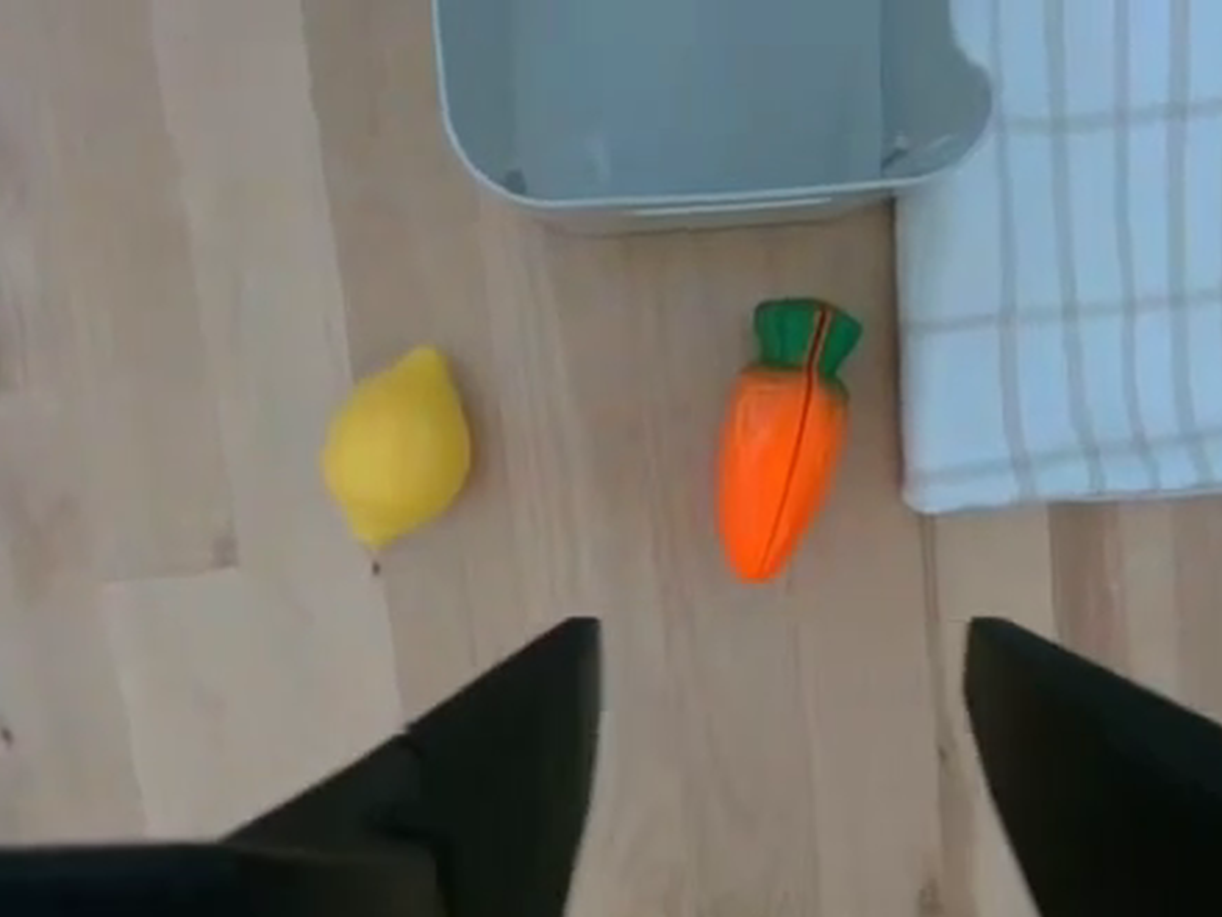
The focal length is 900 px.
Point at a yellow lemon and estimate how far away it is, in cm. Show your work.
Location: (398, 440)
Endpoints: (328, 488), (463, 412)
Apparent span = √((463 − 328)² + (488 − 412)²) = 155 px
Physical span ≈ 4.5 cm
Distance = focal length × physical span ÷ apparent span = 900 × 4.5 ÷ 155 = 26.1 cm
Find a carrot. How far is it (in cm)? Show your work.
Location: (787, 407)
Endpoints: (750, 580), (814, 301)
Apparent span = √((814 − 750)² + (580 − 301)²) = 286 px
Physical span ≈ 8.8 cm
Distance = focal length × physical span ÷ apparent span = 900 × 8.8 ÷ 286 = 27.7 cm
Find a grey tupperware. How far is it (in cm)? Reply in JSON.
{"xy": [642, 112], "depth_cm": 29.1}
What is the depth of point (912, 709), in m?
0.321
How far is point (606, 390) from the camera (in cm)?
30.2
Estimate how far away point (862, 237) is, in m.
0.302
